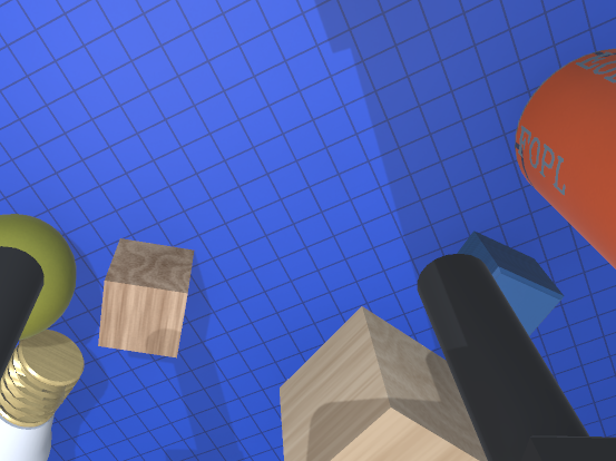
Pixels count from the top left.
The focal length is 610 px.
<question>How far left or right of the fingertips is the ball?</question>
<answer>Left by 0.066 m</answer>
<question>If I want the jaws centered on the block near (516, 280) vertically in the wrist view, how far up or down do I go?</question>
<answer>Down by 0.056 m</answer>
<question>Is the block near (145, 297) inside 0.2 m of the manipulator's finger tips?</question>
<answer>Yes</answer>
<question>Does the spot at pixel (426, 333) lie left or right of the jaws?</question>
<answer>Right</answer>
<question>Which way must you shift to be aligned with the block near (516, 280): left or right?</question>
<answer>Right</answer>
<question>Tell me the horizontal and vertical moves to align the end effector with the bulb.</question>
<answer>Left by 0.072 m; down by 0.104 m</answer>
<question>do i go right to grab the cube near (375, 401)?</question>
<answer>Yes</answer>
